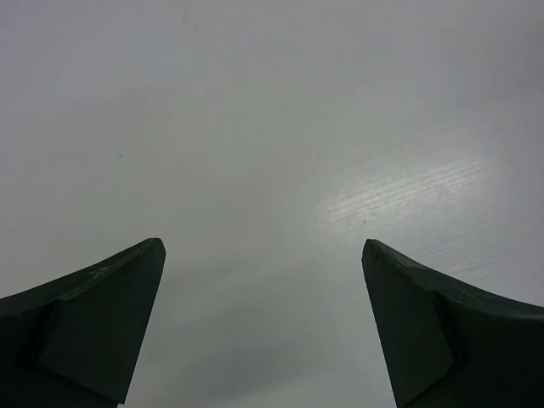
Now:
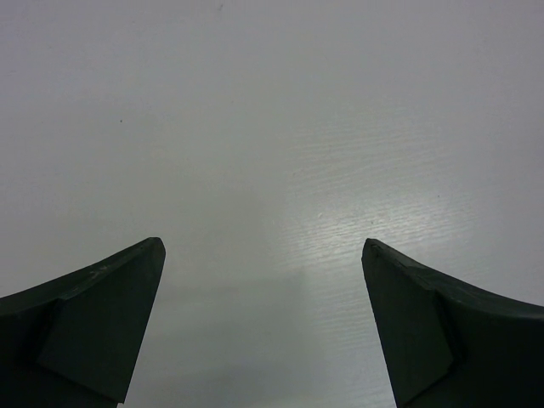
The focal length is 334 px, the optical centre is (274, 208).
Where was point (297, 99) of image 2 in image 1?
[278, 109]
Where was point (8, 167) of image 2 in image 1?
[29, 213]
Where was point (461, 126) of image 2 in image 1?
[447, 111]
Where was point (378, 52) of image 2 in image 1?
[355, 46]
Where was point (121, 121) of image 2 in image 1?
[119, 156]
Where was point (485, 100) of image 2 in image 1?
[471, 80]
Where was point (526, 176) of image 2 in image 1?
[518, 154]
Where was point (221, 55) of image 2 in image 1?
[201, 77]
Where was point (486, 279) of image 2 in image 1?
[481, 263]
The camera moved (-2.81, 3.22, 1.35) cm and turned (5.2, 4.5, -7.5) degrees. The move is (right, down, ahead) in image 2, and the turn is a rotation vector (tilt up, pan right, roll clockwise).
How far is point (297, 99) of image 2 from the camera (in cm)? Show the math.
Same point in image 1: (278, 109)
Lens distortion: small
With the camera's turn undone = (278, 109) rotated by (-5.2, -4.5, 7.5) degrees = (263, 141)
Parallax in y = 141 − 99 = 42 px
Pixels from centre = 141 − 208 = -67 px
Depth = (focal length × move down − pixels from centre × move ahead) / parallax = (334 × 3.22 − (-67) × 1.35) / 42 = (1075.48 − (-90.45)) / 42 = 1165.93 / 42 = 27.8 cm
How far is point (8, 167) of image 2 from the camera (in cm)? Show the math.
Same point in image 1: (29, 213)
Lens distortion: small
With the camera's turn undone = (29, 213) rotated by (-5.2, -4.5, 7.5) degrees = (-15, 209)
Parallax in y = 209 − 167 = 42 px
Pixels from centre = 209 − 208 = 1 px
Depth = (focal length × move down − pixels from centre × move ahead) / parallax = (334 × 3.22 − 1 × 1.35) / 42 = (1075.48 − 1.35) / 42 = 1074.13 / 42 = 25.6 cm
